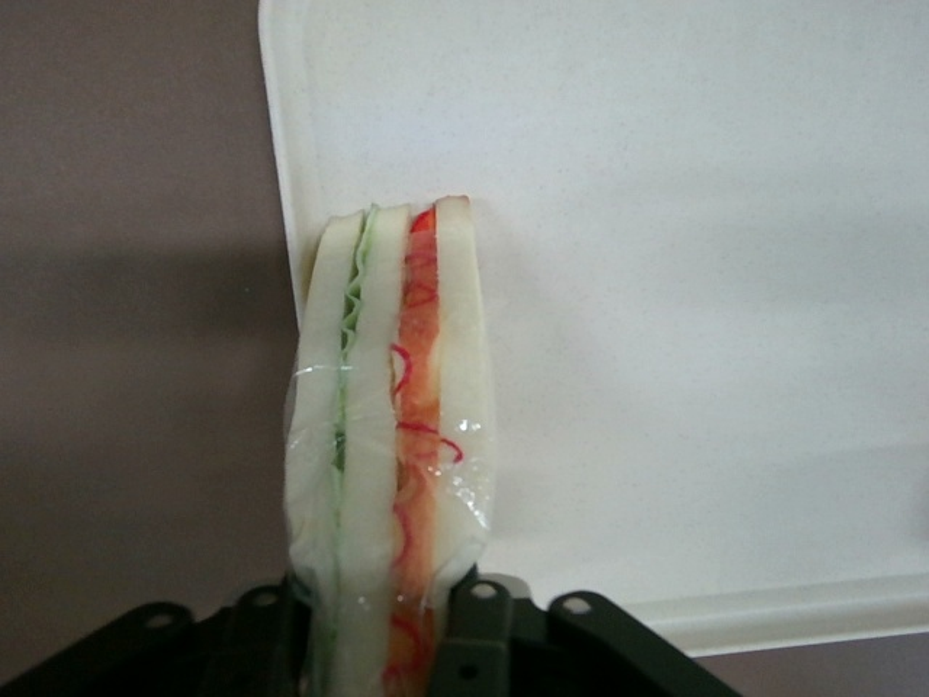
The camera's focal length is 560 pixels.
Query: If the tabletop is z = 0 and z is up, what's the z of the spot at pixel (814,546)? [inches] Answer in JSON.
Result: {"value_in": 0.0}
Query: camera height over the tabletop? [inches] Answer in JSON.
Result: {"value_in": 7.8}
